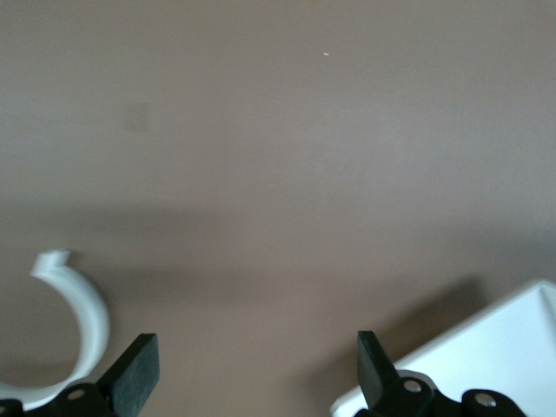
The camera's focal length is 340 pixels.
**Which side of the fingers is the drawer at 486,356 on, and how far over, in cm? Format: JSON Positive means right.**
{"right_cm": 23.3}

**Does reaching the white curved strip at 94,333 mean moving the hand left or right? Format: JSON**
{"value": "left"}

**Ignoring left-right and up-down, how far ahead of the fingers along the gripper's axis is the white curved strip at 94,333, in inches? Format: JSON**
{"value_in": 7.7}

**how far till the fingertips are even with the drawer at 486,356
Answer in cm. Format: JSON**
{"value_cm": 18.9}

